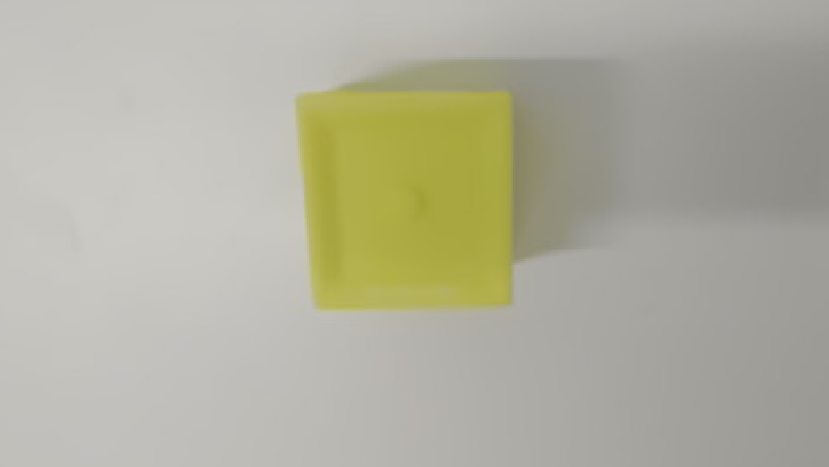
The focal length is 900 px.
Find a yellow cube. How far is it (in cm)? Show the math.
Pixel: (410, 192)
Edge pixels: (405, 93), (405, 308)
Size in pixels = 308 - 93 = 215 px
True size ≈ 5.4 cm
Distance from the camera = focal length * true size / size in pixels = 900 * 5.4 / 215 = 22.6 cm
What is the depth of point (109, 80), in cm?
26.8
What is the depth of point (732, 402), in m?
0.302
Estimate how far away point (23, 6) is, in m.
0.262
